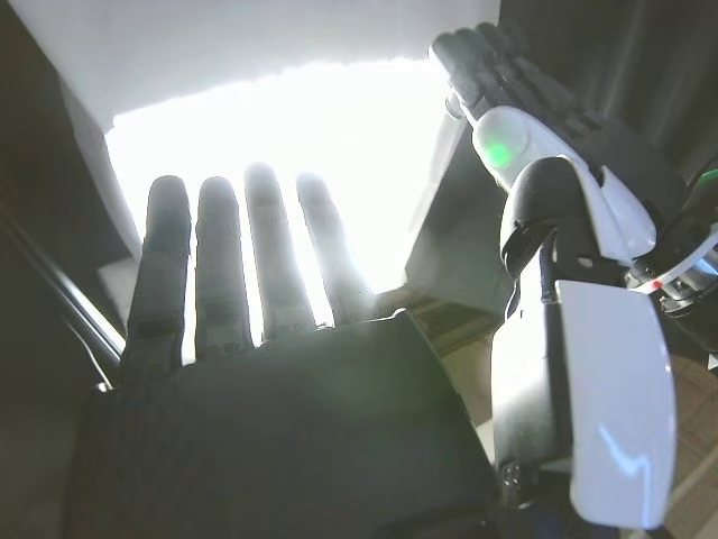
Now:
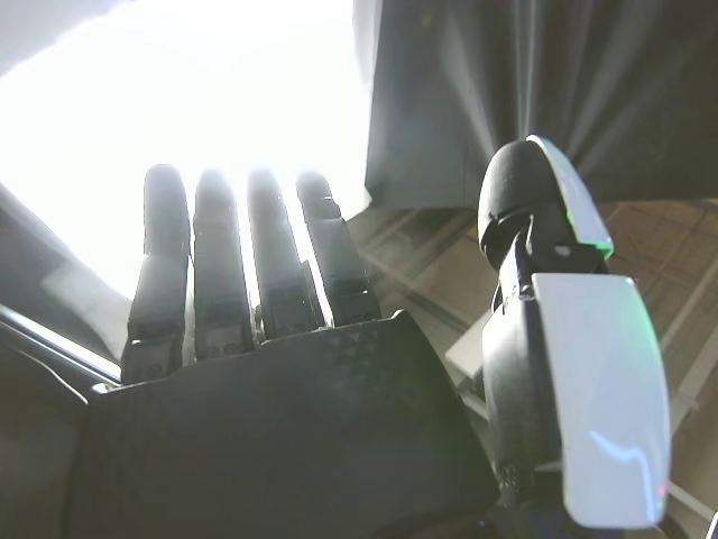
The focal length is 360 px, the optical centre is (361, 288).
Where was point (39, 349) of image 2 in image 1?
[82, 324]
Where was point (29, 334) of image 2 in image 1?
[79, 307]
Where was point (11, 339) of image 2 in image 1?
[62, 307]
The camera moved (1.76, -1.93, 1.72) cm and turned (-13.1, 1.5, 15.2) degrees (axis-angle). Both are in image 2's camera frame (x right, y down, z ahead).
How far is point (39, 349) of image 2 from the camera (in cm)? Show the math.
In image 1: (82, 324)
Lens distortion: too large to triangulate
Depth ≈ 23.0 cm
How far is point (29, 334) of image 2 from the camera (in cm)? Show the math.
In image 1: (79, 307)
Lens distortion: too large to triangulate
Depth ≈ 23.0 cm
